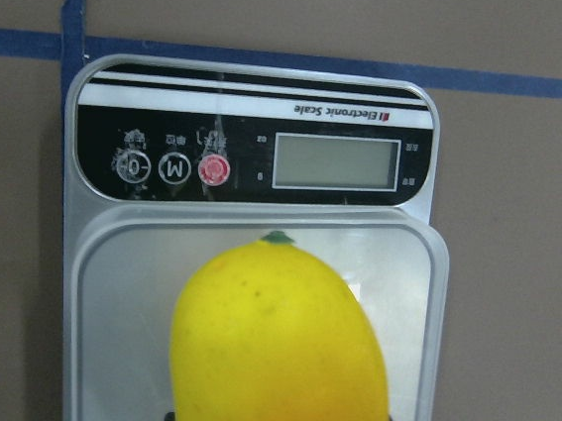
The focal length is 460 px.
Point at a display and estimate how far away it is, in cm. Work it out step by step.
Position in the image: (309, 162)
Endpoints: (334, 189), (338, 135)
Size in the image = √((338 − 334)² + (189 − 135)²) = 54 px
Actual size ≈ 2.2 cm
Distance = focal length × actual size ÷ size in the image = 460 × 2.2 ÷ 54 = 18.7 cm
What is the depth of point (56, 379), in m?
0.190
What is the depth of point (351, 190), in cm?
18.8
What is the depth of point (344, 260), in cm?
17.8
